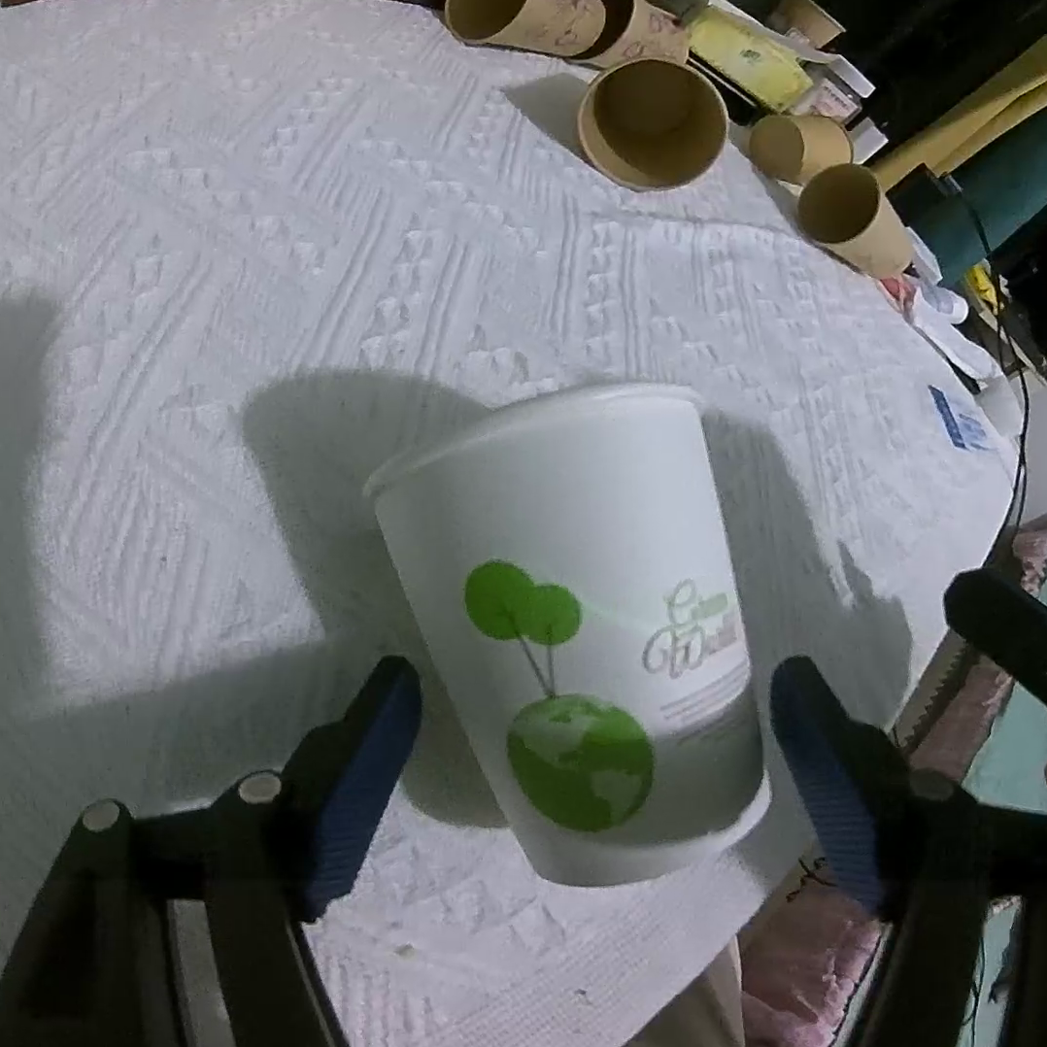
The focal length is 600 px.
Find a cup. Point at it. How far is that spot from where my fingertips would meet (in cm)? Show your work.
Where the fingertips would meet: at (590, 663), depth: about 13.1 cm
Cup: at (558, 550), depth: about 9.1 cm
Ahead = object depth - fingertip depth = 9.1 - 13.1 = -4.0 cm
Right of the fingertips: about -0.5 cm
Down from the fingertips: about -2.8 cm
Straight-line distance = sqrt(ahead^2 + right^2 + down^2) = sqrt((-4.0)^2 + (-0.5)^2 + (-2.8)^2) = 4.9 cm
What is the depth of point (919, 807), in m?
0.07
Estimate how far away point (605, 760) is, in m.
0.09
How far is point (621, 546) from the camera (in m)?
0.09
